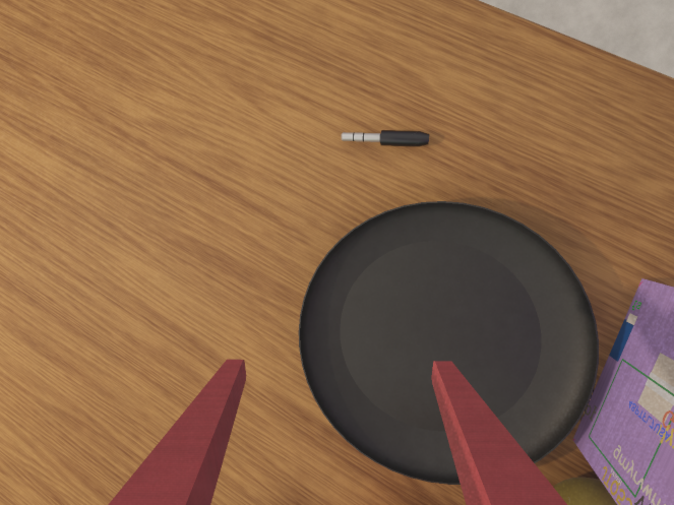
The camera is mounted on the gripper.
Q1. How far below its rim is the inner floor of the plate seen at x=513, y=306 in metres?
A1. 0.019

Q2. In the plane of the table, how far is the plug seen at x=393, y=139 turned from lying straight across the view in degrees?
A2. 5

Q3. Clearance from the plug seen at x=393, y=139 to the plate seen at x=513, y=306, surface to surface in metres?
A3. 0.043

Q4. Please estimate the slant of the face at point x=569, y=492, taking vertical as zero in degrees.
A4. 2

